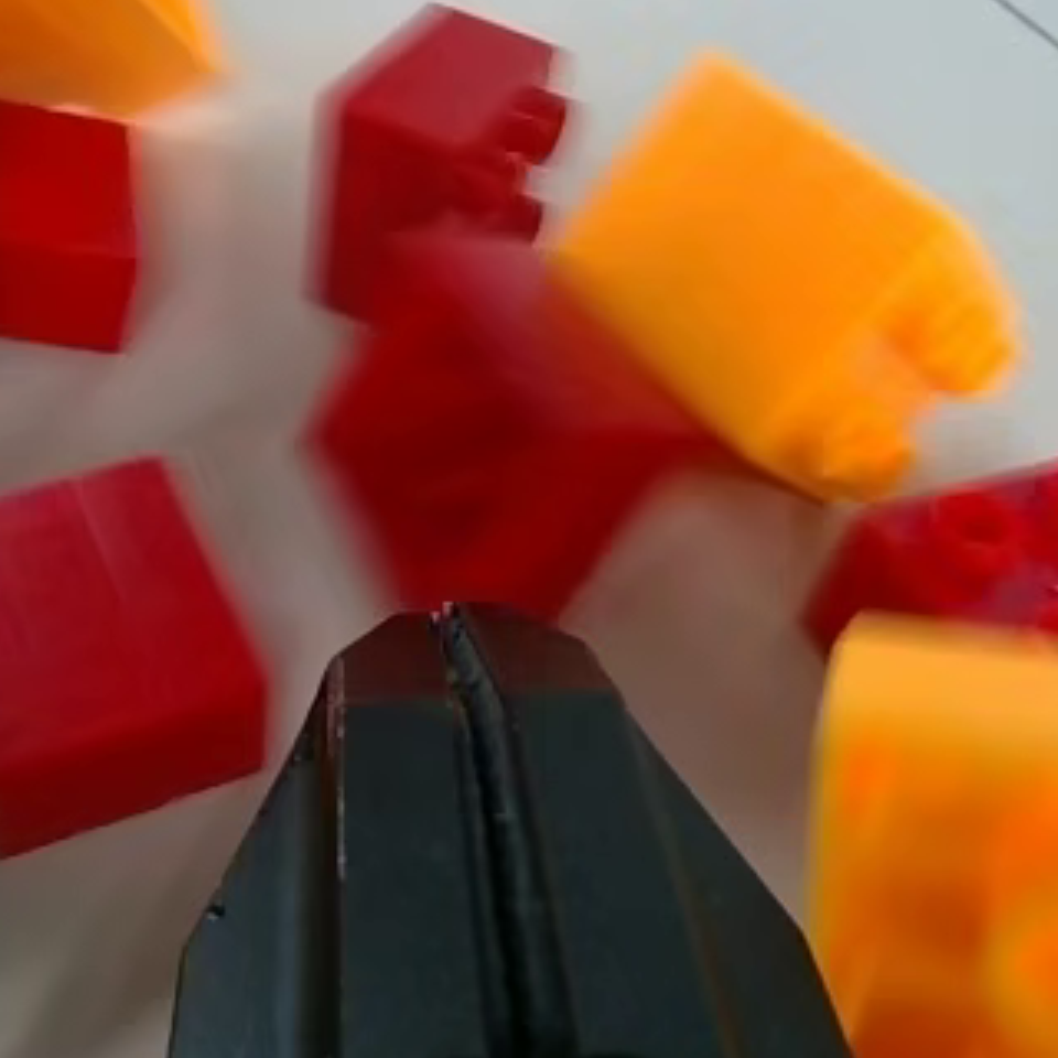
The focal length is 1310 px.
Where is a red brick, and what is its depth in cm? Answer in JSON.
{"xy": [77, 646], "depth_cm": 11.5}
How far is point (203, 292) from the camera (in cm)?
18.3
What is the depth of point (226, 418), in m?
0.169
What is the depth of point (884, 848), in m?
0.080
